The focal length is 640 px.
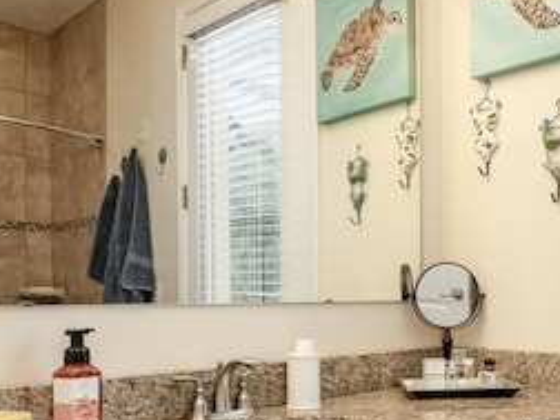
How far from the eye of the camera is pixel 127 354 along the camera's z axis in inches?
52.5

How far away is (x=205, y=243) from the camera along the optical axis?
1.49m

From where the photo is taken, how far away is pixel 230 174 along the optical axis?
1.56 meters

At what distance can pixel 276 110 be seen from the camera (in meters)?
1.65

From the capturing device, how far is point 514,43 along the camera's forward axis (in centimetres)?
170

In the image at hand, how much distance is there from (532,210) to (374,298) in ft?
1.59

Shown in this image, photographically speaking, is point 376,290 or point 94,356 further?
point 376,290

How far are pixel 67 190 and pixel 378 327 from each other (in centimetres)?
82

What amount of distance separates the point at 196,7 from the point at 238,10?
0.37ft

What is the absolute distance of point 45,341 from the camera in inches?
49.5

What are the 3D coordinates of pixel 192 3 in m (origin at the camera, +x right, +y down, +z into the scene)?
(-0.17, -0.44, 1.56)

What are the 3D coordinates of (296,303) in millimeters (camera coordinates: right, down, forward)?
(47, 230, 1573)

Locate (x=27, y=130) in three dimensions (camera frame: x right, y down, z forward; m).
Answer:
(-0.43, -0.13, 1.30)

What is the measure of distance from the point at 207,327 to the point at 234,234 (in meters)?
0.23

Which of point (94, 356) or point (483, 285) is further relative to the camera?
point (483, 285)

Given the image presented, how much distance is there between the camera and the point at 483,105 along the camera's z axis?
1.79 metres

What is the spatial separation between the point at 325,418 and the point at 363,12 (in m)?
1.09

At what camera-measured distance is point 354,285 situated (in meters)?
1.68

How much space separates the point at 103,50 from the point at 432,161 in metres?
0.92

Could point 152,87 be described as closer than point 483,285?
Yes

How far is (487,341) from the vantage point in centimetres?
169
